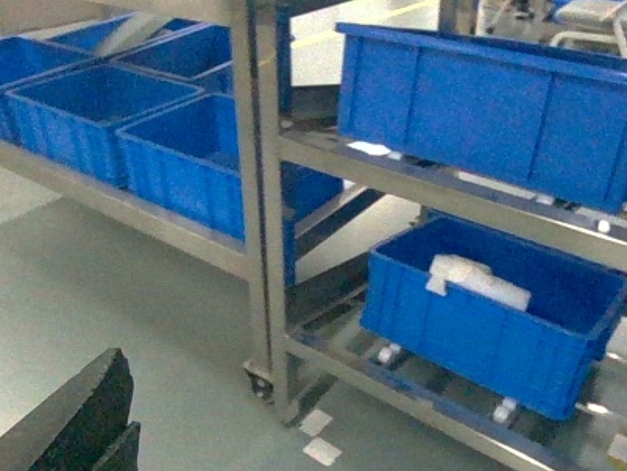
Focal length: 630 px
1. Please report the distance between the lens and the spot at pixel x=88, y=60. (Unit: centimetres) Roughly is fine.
around 186 centimetres
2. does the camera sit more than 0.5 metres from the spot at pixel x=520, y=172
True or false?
true
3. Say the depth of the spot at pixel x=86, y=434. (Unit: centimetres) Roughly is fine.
around 9 centimetres
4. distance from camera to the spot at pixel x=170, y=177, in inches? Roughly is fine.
around 54 inches
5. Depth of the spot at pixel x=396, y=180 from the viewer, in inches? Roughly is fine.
around 35 inches
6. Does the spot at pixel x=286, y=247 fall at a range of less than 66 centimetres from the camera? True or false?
false
